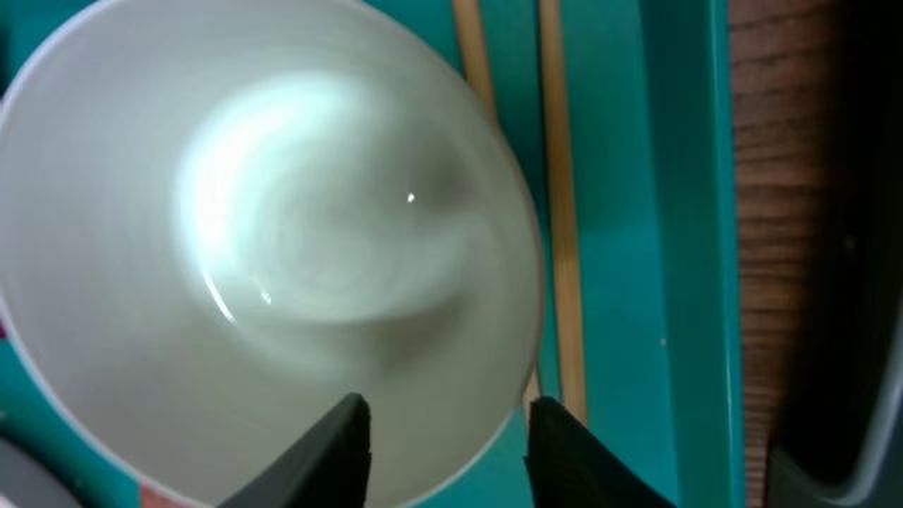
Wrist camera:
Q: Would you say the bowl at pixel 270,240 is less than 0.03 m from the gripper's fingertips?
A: No
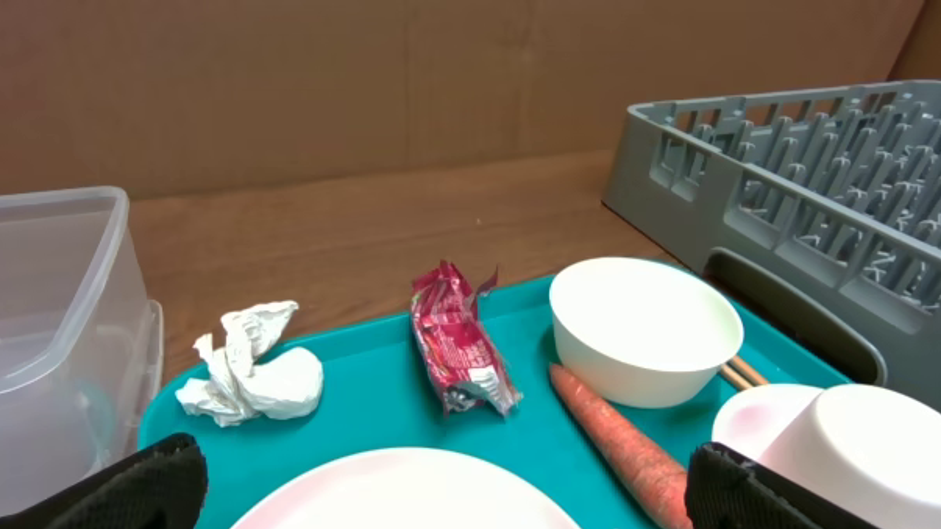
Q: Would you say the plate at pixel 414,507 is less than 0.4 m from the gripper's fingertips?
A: Yes
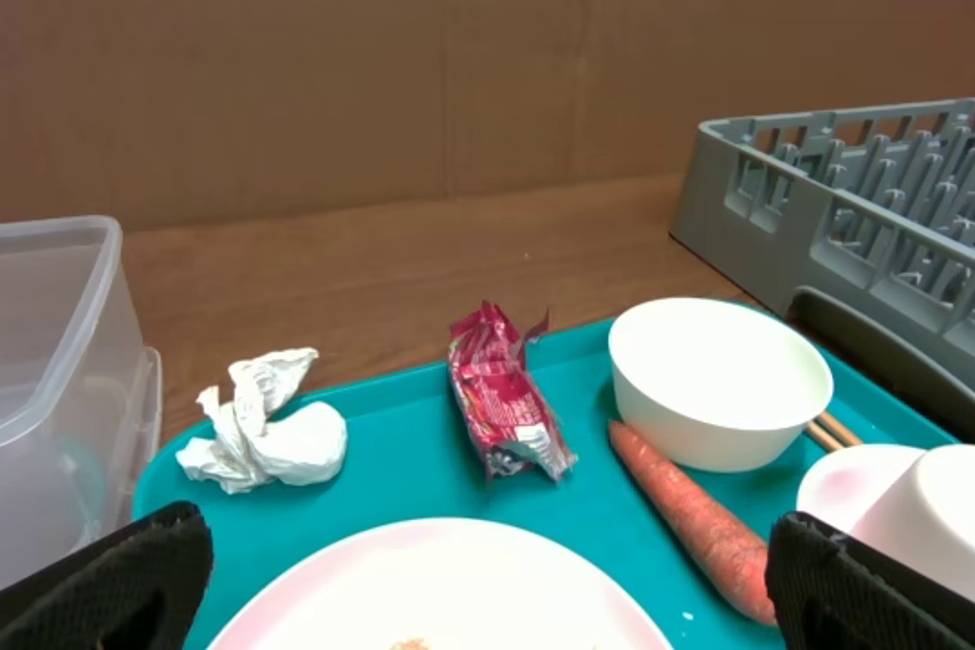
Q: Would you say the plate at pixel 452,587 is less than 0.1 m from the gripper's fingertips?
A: No
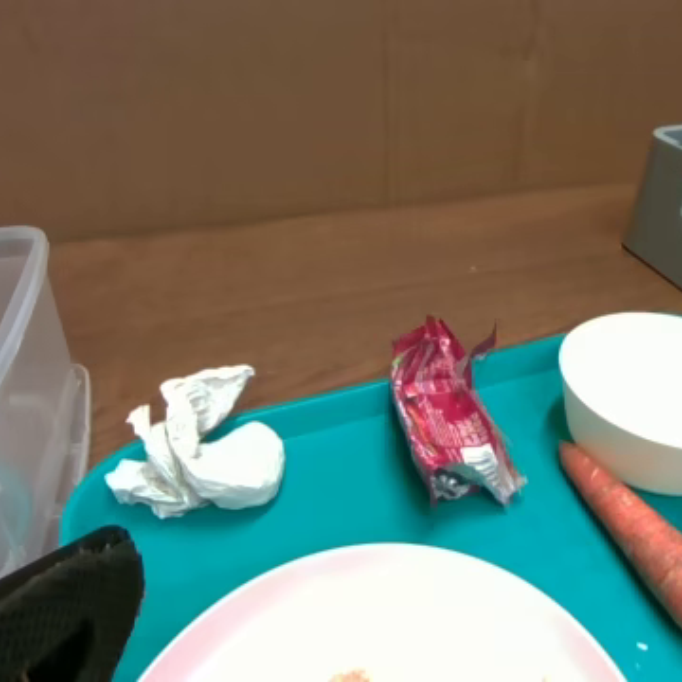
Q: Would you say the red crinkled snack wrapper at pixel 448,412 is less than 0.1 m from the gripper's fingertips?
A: No
